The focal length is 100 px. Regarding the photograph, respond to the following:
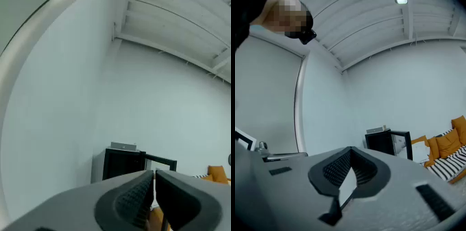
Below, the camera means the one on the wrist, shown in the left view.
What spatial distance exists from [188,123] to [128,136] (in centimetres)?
100.3

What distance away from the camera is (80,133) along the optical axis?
1.234 m

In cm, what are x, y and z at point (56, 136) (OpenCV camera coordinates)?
(-43.0, 14.1, 75.1)

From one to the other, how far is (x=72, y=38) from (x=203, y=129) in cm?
208.4

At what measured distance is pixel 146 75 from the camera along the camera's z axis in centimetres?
155.0

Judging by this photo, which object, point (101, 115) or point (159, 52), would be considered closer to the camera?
point (101, 115)

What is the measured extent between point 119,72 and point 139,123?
2.773 ft

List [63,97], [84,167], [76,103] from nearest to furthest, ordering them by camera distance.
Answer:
[63,97], [76,103], [84,167]

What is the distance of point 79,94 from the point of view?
1049mm

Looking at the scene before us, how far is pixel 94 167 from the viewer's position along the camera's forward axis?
1.260 meters

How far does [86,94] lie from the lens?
120.7cm

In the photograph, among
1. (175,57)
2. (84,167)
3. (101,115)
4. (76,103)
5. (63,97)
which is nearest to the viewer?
(63,97)

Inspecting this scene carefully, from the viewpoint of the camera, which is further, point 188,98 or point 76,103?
point 188,98

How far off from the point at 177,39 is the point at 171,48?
24.1 centimetres

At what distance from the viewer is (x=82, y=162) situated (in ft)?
3.975

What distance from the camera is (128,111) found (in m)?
1.423

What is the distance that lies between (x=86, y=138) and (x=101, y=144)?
0.207 meters

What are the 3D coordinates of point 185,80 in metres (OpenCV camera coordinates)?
(1.230, -0.672, 1.534)

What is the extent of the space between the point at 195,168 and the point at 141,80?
1680mm

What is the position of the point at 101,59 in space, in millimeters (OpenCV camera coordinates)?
(-236, -772, 1419)

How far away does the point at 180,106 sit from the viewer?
142.4 cm

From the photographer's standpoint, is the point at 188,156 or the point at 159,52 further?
the point at 159,52

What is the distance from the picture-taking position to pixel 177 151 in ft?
4.173
